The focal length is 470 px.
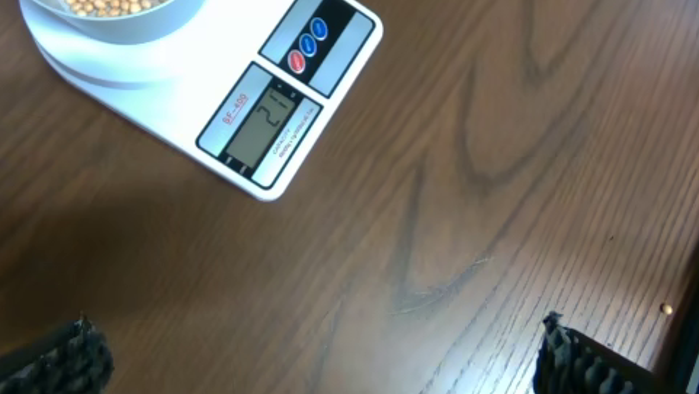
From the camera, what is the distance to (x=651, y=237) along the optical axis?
0.334 m

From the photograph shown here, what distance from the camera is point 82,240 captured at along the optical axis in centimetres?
28.6

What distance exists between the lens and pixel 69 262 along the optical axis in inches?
11.10

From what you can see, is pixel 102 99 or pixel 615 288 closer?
pixel 102 99

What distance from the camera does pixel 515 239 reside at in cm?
32.2

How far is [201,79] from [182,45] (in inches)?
0.90

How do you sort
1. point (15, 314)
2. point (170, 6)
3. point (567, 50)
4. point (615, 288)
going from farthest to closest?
point (567, 50) > point (615, 288) > point (15, 314) > point (170, 6)

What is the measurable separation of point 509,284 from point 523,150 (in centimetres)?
9.4

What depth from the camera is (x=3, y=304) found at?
27.2 cm

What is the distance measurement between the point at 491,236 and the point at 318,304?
12.3 centimetres

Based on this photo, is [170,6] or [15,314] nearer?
[170,6]

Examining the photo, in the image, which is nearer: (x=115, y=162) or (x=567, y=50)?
(x=115, y=162)

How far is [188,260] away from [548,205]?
9.55 inches

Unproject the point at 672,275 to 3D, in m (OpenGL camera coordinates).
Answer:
(0.219, -0.053, -0.330)

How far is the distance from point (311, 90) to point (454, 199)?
12.0 centimetres

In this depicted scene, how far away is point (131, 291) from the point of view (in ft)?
0.930

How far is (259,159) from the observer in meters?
0.294

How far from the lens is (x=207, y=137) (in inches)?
11.37

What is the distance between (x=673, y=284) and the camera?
1.079 feet

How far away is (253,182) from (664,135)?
299 millimetres

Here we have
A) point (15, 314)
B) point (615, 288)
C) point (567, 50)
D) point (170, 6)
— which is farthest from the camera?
point (567, 50)

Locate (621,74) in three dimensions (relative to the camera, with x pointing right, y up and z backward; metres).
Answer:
(0.203, 0.092, -0.360)

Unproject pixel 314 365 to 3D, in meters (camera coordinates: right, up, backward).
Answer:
(-0.022, -0.102, -0.288)
